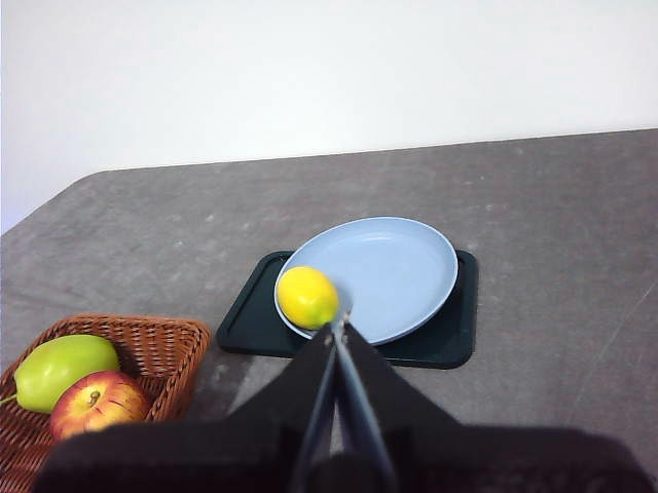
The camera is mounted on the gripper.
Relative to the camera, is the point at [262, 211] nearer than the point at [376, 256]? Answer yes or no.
no
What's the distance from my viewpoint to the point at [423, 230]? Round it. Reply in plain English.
53 cm or so.
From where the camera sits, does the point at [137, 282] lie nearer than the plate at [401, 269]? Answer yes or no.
no
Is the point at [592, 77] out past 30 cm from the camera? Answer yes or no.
yes
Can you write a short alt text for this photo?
Gripper's view of a blue plate on a dark tray beside a basket of fruit.
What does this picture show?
A gripper reaches over a gray surface toward a yellow fruit-like object on a light blue plate, which rests on a dark tray, with a brown woven basket of fruit at the lower left.
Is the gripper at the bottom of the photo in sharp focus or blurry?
Mostly blurry
